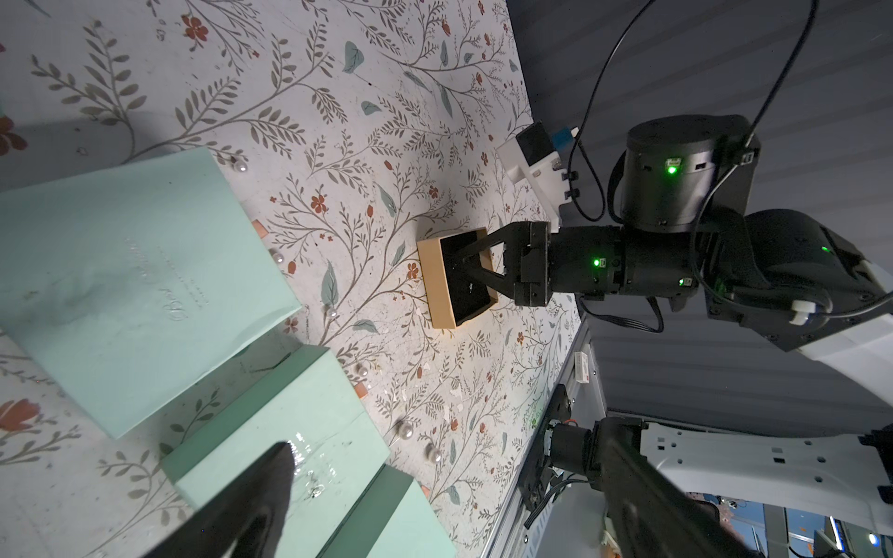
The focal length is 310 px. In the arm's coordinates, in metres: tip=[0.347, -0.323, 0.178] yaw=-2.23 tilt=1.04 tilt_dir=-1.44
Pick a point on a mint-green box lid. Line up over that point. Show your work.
Mint-green box lid: at (302, 408)
Spot straight below the gripper: (274, 405)
Offset right in the image ~ 0.017 m
Offset up in the image ~ -0.004 m
Image right, in the arm's axes = (cos(yaw), sin(yaw)) = (cos(-2.23), sin(-2.23)) = (-0.612, -0.790)
Image up, in the arm's axes = (-sin(yaw), cos(yaw)) = (0.790, -0.612)
Move = offset right * image right + offset up * image up = 0.017 * (-0.612, -0.790) + (-0.004) * (0.790, -0.612) = (-0.014, -0.011) m
Goal = tip + move = (0.347, -0.323) + (-0.014, -0.011) = (0.333, -0.334) m
Distance to move = sqrt((-0.014)**2 + (-0.011)**2) = 0.018 m
Lined up before moving (within 0.02 m)? 0.018 < 0.02, so yes
